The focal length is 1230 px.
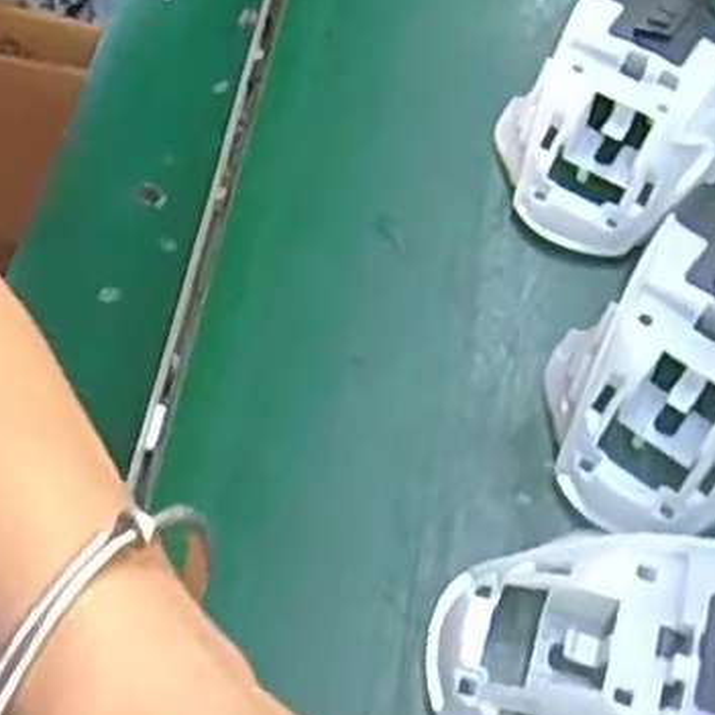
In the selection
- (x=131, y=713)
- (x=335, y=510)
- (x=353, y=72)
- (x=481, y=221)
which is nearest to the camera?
(x=131, y=713)

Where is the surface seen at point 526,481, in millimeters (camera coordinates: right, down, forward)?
(45, 32, 332)

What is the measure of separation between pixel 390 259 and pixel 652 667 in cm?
14.5

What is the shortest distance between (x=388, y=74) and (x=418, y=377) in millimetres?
126

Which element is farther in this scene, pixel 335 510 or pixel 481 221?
pixel 481 221

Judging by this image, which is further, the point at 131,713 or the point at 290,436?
the point at 290,436

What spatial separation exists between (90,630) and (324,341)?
0.167 metres

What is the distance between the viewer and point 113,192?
378 mm

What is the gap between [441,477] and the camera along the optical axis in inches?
13.02

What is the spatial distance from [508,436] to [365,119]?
0.131 metres

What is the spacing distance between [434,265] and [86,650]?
18.8 cm

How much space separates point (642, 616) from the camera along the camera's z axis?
11.16 inches

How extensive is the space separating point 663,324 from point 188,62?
18.3 cm

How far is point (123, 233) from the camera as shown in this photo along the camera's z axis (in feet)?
1.213

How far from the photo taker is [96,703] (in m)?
0.197

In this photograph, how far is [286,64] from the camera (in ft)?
1.395

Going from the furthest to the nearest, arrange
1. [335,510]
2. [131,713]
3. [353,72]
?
[353,72]
[335,510]
[131,713]

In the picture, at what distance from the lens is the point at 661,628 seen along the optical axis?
283mm

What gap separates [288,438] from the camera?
34.7 cm

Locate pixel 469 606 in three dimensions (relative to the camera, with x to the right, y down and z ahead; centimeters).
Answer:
(2.8, 5.9, 30.7)

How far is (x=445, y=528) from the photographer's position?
323mm

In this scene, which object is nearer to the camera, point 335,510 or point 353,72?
point 335,510

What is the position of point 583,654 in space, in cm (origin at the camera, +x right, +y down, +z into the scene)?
(5.1, 6.6, 28.6)
